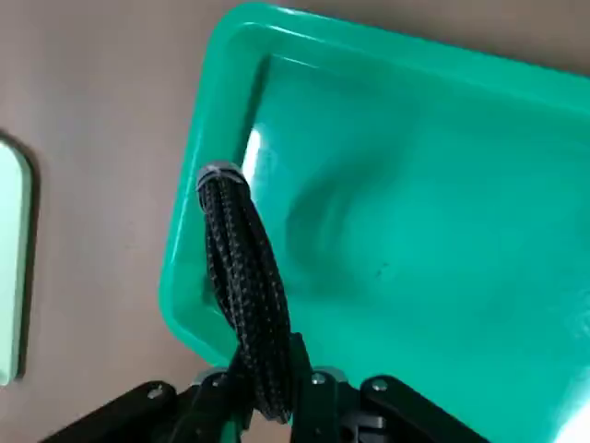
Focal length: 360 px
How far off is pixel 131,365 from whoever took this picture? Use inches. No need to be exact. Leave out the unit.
16
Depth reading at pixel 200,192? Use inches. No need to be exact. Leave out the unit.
6
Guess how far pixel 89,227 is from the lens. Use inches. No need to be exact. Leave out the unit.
15
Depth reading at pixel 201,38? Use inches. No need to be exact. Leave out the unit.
11
